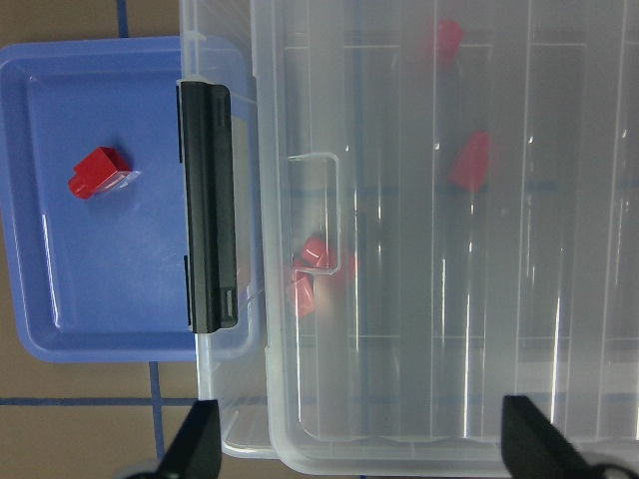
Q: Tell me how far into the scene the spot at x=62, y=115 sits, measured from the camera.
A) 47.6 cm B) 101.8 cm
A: A
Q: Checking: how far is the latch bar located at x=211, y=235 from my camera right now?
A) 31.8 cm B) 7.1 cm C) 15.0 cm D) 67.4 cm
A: A
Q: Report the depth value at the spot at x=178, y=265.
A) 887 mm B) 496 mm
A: B
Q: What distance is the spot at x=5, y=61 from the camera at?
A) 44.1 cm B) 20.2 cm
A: A
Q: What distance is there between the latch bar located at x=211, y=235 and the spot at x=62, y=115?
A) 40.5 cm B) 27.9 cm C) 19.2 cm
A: B
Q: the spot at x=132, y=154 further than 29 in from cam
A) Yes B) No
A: B
